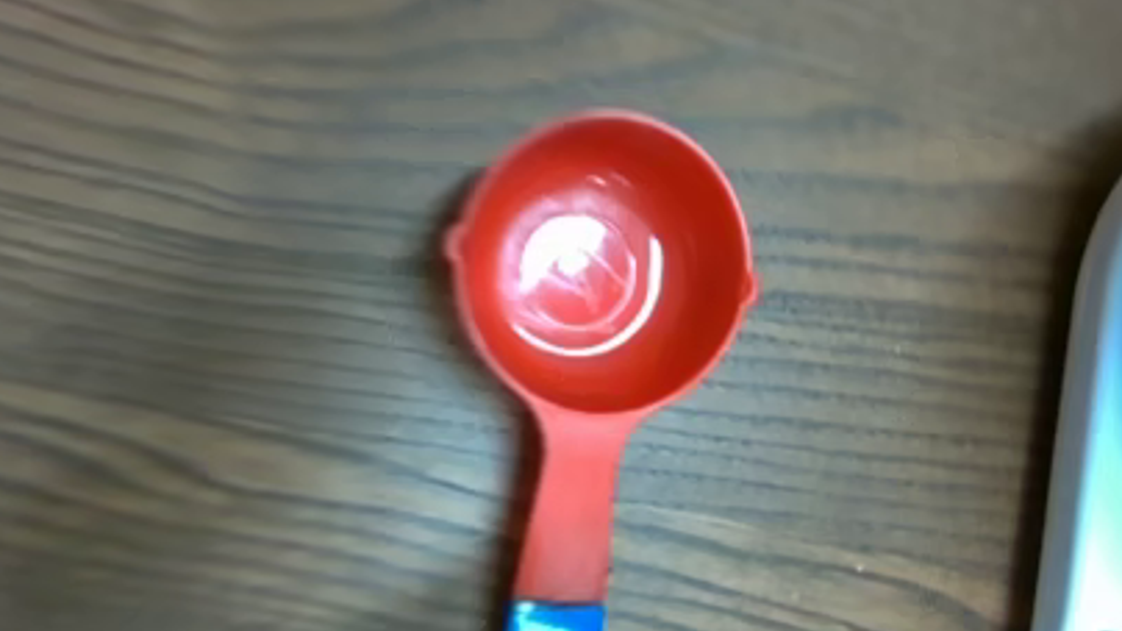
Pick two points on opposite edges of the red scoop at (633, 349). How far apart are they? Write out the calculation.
True size ≈ 5.1 cm
Edges: (502, 374), (734, 331)
Apparent size = √((734 - 502)² + (374 - 331)²) = 236 px
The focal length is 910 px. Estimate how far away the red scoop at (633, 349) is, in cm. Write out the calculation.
Depth = focal length × true size / apparent size = 910 × 5.1 / 236 = 19.7 cm
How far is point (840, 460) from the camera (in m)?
0.23
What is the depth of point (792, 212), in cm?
23.4
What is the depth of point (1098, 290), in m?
0.23
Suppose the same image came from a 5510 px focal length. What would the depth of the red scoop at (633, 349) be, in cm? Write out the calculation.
Depth = focal length × true size / apparent size = 5510 × 5.1 / 236 = 119.1 cm
